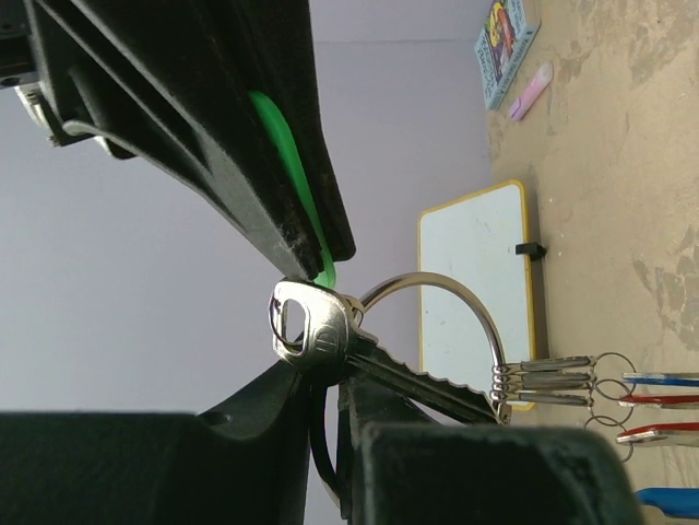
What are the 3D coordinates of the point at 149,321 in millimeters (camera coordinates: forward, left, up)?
(720, 351, -93)

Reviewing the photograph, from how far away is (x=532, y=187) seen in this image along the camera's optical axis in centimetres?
58.0

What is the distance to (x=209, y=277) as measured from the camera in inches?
28.99

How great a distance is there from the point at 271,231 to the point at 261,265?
668 mm

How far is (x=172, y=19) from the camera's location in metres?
0.073

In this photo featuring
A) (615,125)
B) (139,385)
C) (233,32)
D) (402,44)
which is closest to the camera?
(233,32)

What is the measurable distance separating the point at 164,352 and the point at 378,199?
452 mm

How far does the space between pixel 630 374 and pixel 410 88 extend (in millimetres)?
666

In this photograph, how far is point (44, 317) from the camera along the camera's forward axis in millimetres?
725

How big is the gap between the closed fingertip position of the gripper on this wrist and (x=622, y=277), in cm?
34.2

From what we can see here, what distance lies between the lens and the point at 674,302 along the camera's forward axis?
1.037ft

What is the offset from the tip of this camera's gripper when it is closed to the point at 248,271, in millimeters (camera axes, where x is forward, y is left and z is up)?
(589, 177, 15)

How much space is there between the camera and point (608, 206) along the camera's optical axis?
0.400m

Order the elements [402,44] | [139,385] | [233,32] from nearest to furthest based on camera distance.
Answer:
[233,32], [139,385], [402,44]

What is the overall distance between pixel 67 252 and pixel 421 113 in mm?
700

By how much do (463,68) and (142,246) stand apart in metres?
0.703

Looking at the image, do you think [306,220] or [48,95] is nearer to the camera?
[306,220]

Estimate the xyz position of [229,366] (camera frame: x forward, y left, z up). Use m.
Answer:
(0.698, 0.206, -0.166)

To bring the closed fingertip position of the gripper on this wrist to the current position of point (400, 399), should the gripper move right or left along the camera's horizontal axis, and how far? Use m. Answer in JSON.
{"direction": "right", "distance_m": 0.017}

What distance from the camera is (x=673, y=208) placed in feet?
1.038

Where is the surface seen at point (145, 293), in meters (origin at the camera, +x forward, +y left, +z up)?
(0.731, 0.362, -0.047)

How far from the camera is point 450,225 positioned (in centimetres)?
66.2

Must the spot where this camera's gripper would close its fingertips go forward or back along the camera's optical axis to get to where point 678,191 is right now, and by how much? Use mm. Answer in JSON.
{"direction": "forward", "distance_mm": 163}

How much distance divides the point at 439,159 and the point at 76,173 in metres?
0.679

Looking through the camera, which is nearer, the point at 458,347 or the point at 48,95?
the point at 48,95

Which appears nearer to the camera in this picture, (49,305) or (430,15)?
(49,305)

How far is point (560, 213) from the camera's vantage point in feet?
1.640
